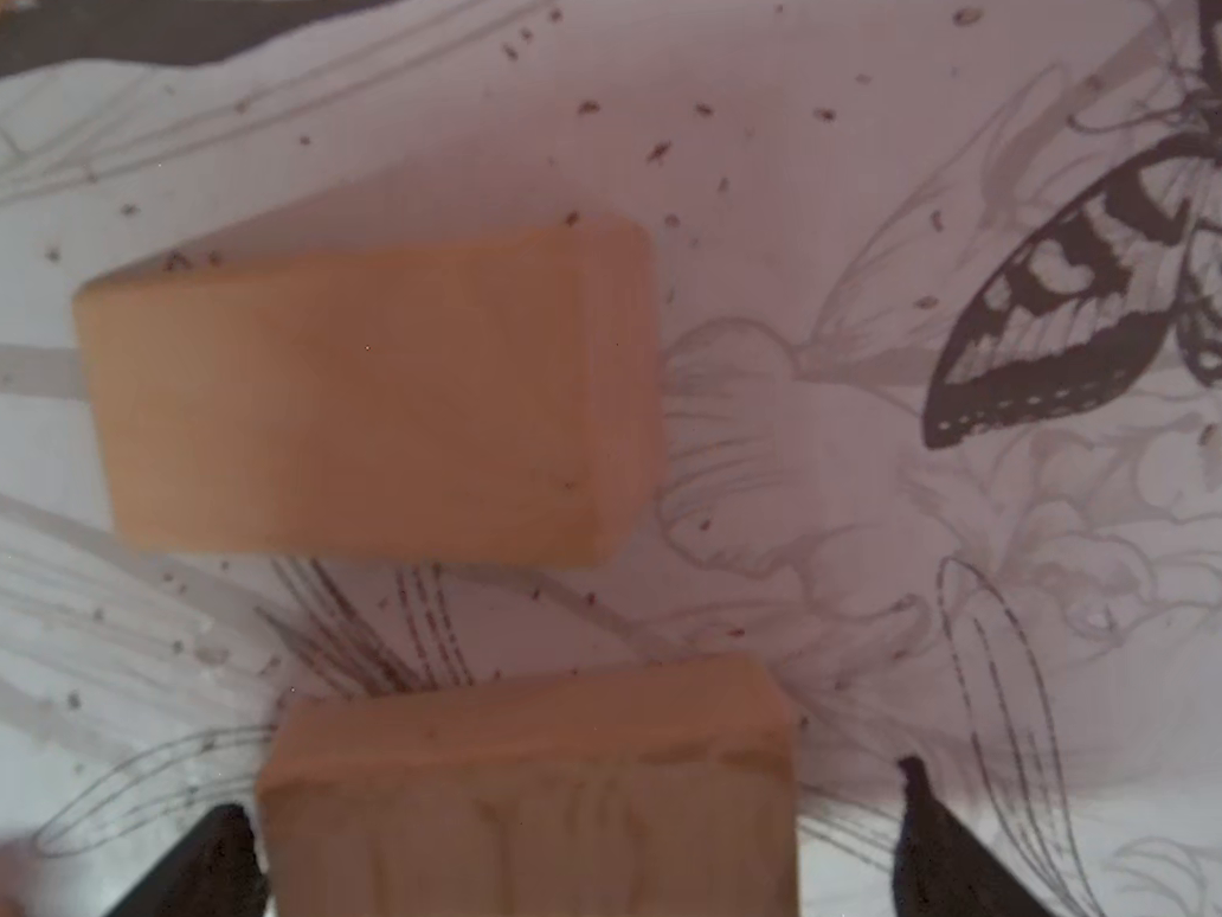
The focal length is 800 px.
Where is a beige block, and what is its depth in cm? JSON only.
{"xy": [534, 833], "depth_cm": 9.1}
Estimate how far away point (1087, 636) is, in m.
0.106
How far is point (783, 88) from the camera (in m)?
0.092
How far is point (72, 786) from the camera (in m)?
0.100
